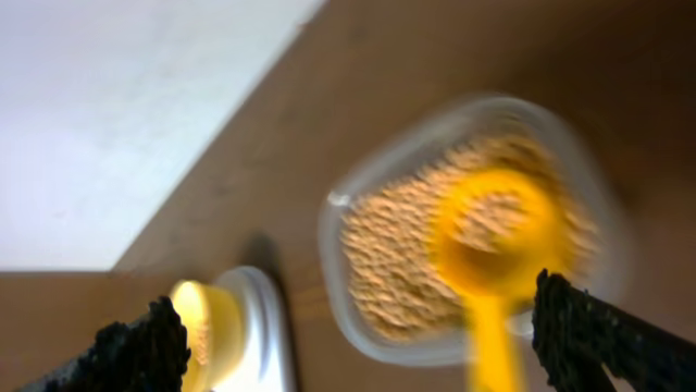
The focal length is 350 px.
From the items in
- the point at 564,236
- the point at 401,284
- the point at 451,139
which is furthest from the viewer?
the point at 401,284

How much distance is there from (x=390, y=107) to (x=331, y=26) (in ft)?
0.511

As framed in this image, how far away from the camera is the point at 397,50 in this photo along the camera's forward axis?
1.068 ft

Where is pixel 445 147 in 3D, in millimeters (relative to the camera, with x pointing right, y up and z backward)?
(59, 27, -207)

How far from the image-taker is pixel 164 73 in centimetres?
47.5

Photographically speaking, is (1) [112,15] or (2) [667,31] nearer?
(2) [667,31]

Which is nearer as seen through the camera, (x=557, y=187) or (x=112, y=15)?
(x=557, y=187)

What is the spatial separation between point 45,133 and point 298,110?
40.1cm

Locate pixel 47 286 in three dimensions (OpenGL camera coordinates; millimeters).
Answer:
(-792, -247, -932)

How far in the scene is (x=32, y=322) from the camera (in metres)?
0.888

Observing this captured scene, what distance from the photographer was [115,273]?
97.7 centimetres

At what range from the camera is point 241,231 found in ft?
1.603

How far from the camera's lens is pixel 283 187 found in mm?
429

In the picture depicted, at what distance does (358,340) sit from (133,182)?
2.063 feet

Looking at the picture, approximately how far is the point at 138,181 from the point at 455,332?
67.7cm

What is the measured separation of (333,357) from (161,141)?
464 millimetres

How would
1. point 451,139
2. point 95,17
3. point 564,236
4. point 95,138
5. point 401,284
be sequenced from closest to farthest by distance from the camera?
point 564,236 < point 451,139 < point 401,284 < point 95,17 < point 95,138

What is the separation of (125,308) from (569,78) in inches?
38.85

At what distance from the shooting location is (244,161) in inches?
20.28

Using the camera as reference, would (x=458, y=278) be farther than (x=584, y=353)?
Yes

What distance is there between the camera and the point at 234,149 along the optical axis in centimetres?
54.6

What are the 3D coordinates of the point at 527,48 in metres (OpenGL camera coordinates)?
(0.125, 0.099, -0.238)

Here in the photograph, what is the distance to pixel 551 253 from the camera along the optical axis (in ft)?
0.549
